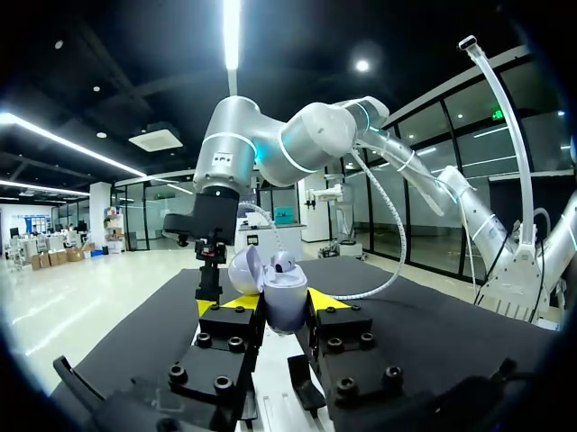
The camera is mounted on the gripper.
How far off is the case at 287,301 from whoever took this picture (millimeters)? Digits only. 107
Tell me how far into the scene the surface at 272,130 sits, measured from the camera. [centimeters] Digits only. 30
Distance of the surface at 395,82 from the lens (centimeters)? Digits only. 182
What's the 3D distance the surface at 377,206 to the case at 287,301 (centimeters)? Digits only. 358
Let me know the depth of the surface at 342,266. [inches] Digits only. 25
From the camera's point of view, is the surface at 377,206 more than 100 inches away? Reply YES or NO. YES
